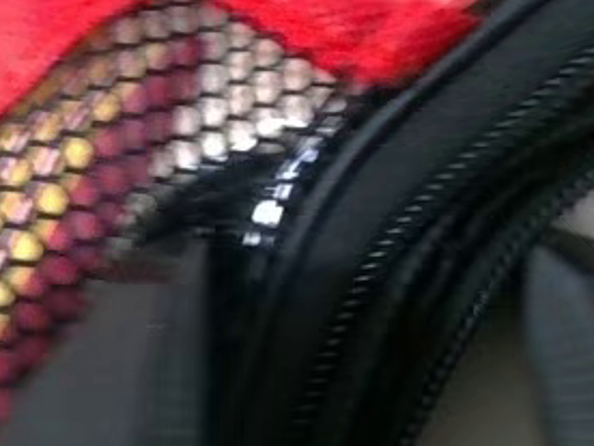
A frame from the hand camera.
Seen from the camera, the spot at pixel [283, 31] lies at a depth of 0.096 metres.
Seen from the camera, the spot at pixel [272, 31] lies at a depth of 0.096 metres.
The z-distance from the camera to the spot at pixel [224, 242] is 0.091 metres.
